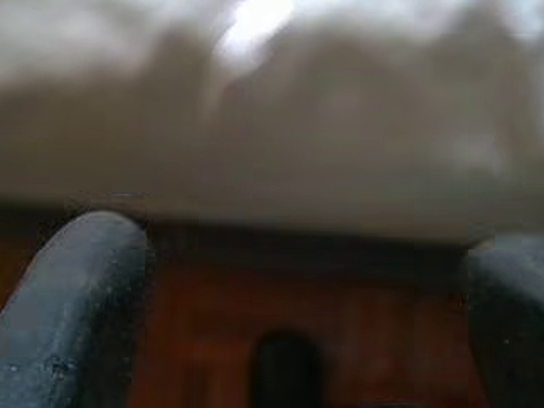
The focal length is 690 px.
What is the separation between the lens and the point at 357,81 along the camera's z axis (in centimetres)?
26.6

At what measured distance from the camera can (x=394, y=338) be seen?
687 mm

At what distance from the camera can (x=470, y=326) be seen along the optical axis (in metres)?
0.10

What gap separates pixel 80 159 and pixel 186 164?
0.155 ft

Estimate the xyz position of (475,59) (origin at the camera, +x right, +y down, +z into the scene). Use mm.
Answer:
(78, -55, 263)

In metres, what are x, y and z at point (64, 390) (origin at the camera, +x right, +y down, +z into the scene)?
(-0.019, 0.017, 0.061)

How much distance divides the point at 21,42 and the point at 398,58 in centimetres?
14.8

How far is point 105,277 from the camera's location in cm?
7.8

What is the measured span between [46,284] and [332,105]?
208mm

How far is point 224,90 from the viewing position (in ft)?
0.87

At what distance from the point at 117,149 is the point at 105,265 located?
0.22 metres

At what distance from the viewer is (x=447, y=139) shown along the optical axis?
28.0 centimetres

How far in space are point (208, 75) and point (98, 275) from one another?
19.6 cm

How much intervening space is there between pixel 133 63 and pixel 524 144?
0.530ft

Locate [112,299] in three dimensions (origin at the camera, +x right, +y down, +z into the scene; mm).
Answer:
(-18, 11, 77)

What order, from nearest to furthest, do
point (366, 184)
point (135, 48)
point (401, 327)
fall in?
point (135, 48), point (366, 184), point (401, 327)

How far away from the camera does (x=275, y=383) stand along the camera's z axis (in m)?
0.68

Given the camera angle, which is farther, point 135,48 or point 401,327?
point 401,327

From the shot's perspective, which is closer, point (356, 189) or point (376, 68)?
point (376, 68)

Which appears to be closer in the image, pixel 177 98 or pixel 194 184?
pixel 177 98

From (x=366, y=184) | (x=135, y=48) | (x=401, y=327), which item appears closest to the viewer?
(x=135, y=48)

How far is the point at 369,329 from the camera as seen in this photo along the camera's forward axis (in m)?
0.69

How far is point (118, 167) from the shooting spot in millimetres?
304
